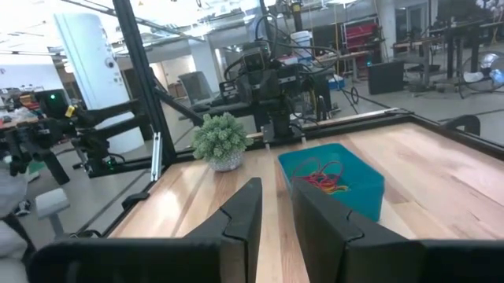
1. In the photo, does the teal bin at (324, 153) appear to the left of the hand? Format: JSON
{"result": false}
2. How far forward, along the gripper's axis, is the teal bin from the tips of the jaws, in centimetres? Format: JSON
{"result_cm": 36.9}
